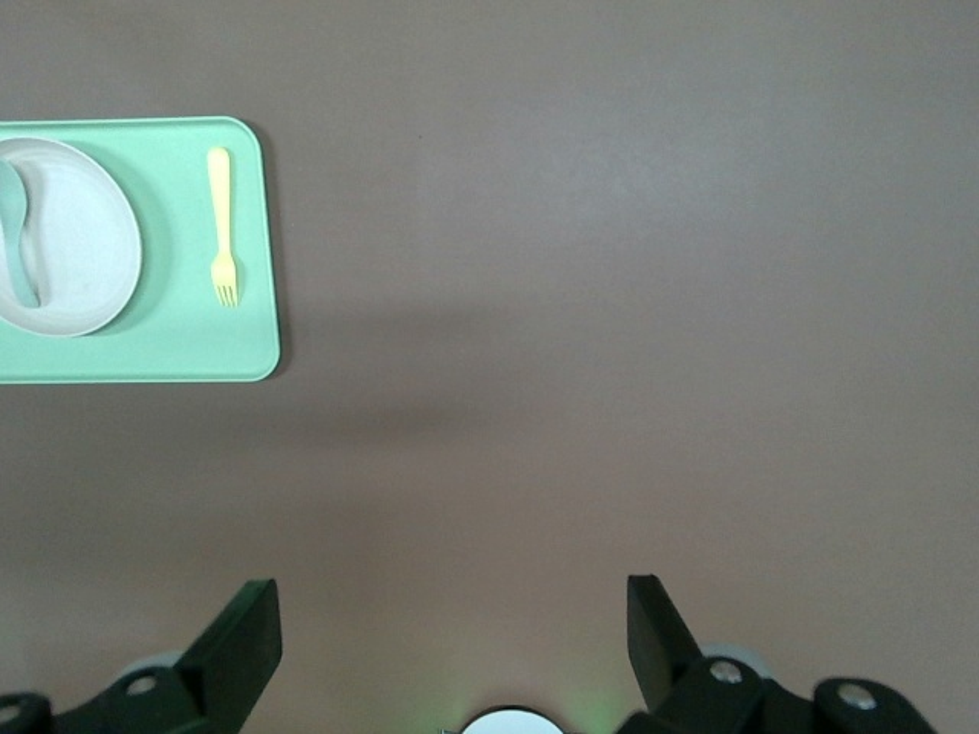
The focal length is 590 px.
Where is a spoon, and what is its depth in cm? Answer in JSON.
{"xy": [14, 227], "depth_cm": 59.2}
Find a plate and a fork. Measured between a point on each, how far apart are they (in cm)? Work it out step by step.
Plate: at (77, 246), depth ≈ 60.6 cm
Fork: at (224, 222), depth ≈ 59.4 cm
Difference in the image plane ≈ 16.0 cm
Depth difference = 60.6 - 59.4 = 1.2 cm
Distance = √(difference in the image plane² + depth difference²) = √(16.0² + 1.2²) = 16.0 cm
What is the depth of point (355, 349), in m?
0.623
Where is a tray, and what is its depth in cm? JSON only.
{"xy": [185, 352], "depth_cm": 63.1}
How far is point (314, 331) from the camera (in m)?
0.621
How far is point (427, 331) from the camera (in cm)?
61.5
